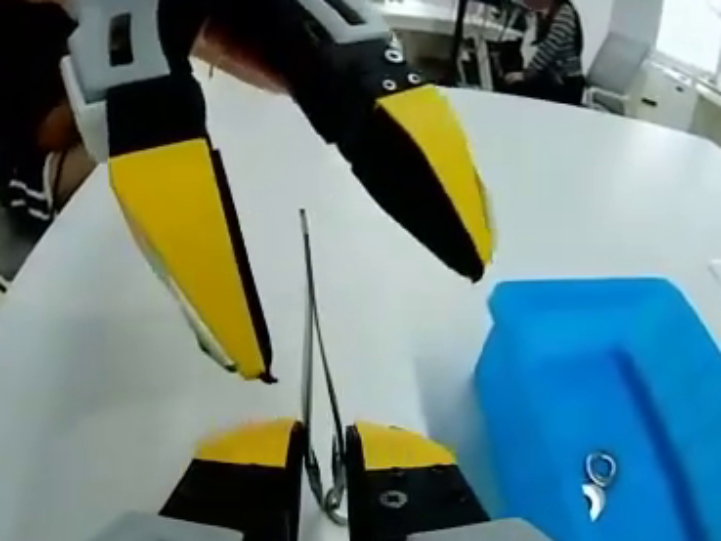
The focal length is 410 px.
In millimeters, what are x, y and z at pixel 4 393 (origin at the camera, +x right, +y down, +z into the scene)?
(-176, 68, 143)

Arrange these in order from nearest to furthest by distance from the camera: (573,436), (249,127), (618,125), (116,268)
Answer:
(573,436), (116,268), (249,127), (618,125)

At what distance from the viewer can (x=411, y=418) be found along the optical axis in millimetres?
175

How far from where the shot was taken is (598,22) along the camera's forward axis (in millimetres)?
2938

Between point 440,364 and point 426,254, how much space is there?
0.088m

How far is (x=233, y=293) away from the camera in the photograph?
6.9cm

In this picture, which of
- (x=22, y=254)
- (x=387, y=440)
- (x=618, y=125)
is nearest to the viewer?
(x=387, y=440)

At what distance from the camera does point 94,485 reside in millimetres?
126

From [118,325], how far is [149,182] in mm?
159

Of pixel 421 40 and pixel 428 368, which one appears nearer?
pixel 428 368

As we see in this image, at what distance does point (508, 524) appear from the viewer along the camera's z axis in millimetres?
59

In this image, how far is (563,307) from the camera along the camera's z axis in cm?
17.8

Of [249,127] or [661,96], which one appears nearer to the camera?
[249,127]

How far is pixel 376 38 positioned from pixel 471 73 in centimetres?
224.3

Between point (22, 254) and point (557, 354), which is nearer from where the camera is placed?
point (557, 354)

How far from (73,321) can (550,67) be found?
6.411ft

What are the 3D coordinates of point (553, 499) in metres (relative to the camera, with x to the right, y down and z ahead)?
(0.065, 0.077, 0.112)

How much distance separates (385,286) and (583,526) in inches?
6.75

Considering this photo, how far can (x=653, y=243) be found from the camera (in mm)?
309

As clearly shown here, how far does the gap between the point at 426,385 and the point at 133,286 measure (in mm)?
172

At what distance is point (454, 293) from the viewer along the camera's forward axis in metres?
0.241

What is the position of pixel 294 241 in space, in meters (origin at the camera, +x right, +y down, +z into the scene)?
(-0.043, -0.019, 0.266)

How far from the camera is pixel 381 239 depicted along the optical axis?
276 mm
